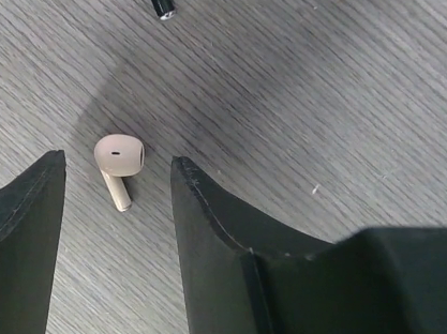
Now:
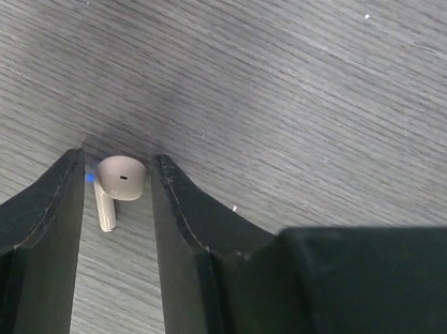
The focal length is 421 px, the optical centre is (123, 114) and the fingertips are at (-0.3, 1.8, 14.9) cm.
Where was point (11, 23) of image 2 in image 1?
[224, 5]
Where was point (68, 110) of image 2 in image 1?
[249, 109]
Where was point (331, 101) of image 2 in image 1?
out of view
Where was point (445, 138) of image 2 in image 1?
out of view
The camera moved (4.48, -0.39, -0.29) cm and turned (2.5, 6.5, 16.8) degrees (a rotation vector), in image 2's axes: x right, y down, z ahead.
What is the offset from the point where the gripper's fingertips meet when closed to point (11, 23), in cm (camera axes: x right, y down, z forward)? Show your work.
Same point in image 1: (224, 5)
Lens distortion: small
With the camera's turn undone = (224, 5) rotated by (-2.5, -6.5, -16.8) degrees = (143, 9)
Shift in x = 143 - 11 = 132 px
Pixels from centre = 143 - 123 = 20 px
Depth = (focal length × move right - pixels from centre × move ahead) / shift = (421 × 4.48 - 20 × (-0.29)) / 132 = (1886.08 - (-5.8)) / 132 = 1891.88 / 132 = 14.3 cm
Right of the camera = (x - centre x) × depth / focal length = (11 - 123) × 14.3 / 421 = -3.8 cm
Down from the camera = (y - centre y) × depth / focal length = (23 - 114) × 14.3 / 421 = -3.1 cm
From the fingertips = (right, down, depth) - fingertips = (-3.8, -3.1, 14.3) - (-0.3, 1.8, 14.9) = (-3.5, -4.9, -0.6) cm
Between the fingers? no
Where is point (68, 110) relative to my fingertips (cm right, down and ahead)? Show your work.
Same point in image 1: (249, 109)
Lens distortion: small
With the camera's turn undone = (249, 109) rotated by (-2.5, -6.5, -16.8) degrees = (195, 99)
Shift in x = 195 - 68 = 127 px
Pixels from centre = 195 - 123 = 72 px
Depth = (focal length × move right - pixels from centre × move ahead) / shift = (421 × 4.48 - 72 × (-0.29)) / 127 = (1886.08 - (-20.88)) / 127 = 1906.96 / 127 = 15.0 cm
Right of the camera = (x - centre x) × depth / focal length = (68 - 123) × 15.0 / 421 = -2.0 cm
Down from the camera = (y - centre y) × depth / focal length = (110 - 114) × 15.0 / 421 = -0.1 cm
From the fingertips = (right, down, depth) - fingertips = (-2.0, -0.1, 15.0) - (-0.3, 1.8, 14.9) = (-1.7, -1.9, 0.1) cm
Between the fingers? maybe
